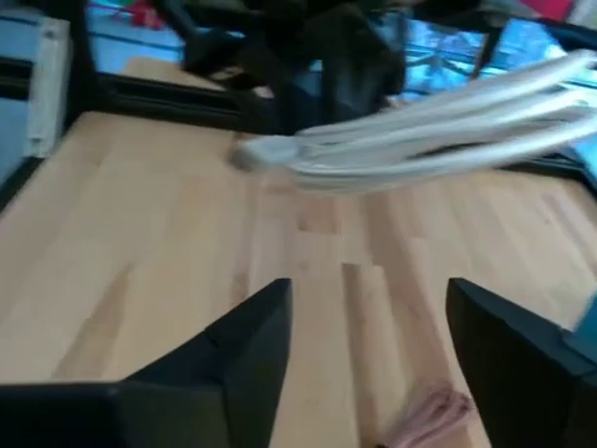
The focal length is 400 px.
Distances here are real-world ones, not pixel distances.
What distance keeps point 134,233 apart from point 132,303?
0.081 meters

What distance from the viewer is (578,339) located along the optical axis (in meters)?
0.066

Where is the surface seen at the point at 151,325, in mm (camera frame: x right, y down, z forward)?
(-115, 80, 327)

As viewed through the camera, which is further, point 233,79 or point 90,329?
point 90,329

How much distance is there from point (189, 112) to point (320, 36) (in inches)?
14.79

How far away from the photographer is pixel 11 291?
333mm

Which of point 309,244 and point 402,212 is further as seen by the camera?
point 402,212

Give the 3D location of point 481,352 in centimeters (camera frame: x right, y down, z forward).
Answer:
(3.9, 2.7, 8.2)

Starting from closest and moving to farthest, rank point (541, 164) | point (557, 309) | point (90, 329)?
point (90, 329)
point (557, 309)
point (541, 164)

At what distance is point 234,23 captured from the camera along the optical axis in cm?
24.0

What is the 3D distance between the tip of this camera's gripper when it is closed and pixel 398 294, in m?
0.291

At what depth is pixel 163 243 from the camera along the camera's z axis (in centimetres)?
39.2

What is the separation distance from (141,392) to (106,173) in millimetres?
461

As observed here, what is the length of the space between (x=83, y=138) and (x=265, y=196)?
8.84 inches

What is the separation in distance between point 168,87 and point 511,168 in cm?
51.8

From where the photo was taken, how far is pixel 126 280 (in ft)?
1.166

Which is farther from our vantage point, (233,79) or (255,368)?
(233,79)

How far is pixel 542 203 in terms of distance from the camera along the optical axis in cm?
54.1

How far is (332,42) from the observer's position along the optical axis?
0.670ft

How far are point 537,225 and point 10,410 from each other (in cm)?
57.4

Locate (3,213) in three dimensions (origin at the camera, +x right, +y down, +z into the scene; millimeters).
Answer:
(-268, -10, 392)

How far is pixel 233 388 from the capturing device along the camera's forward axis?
63mm

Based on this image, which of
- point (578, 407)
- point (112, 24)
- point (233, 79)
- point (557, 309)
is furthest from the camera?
point (112, 24)

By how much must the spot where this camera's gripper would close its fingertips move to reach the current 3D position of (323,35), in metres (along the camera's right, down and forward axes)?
(-0.008, -0.115, 0.096)

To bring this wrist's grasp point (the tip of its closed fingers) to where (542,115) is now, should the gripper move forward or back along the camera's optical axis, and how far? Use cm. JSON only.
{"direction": "forward", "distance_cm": 3.8}

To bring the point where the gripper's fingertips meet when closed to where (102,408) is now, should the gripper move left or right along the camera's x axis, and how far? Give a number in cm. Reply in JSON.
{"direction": "left", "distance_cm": 3.8}

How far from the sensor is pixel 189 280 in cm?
36.4
